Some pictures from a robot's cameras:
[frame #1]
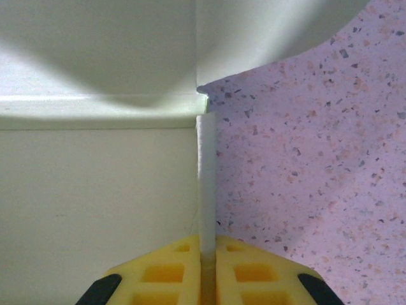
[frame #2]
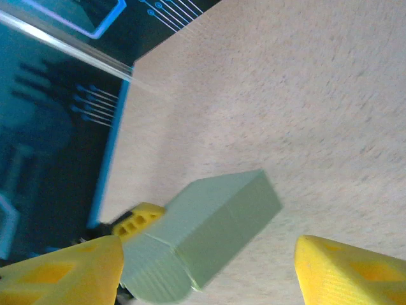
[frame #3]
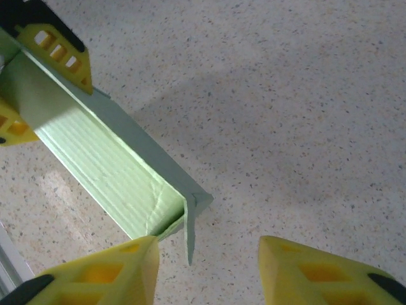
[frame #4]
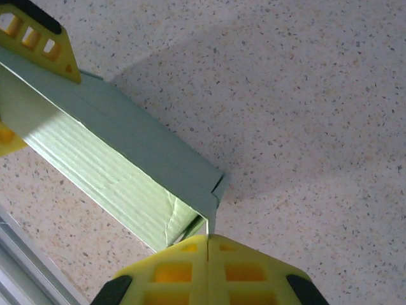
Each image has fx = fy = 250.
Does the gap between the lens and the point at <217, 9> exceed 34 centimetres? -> no
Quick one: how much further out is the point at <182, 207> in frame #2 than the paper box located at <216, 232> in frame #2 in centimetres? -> 7.3 centimetres
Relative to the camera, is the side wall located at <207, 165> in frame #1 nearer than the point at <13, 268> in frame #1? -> yes
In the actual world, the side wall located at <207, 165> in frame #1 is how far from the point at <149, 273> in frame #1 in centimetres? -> 3.5 centimetres
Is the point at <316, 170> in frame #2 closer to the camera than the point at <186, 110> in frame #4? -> no
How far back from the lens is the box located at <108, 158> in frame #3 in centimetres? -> 14.2 centimetres
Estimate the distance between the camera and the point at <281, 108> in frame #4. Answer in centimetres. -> 22.1 centimetres
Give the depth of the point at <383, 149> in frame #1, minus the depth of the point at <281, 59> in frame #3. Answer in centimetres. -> -16.7 centimetres
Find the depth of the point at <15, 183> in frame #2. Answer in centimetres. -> 70.9 centimetres
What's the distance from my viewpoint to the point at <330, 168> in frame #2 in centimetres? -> 29.6 centimetres
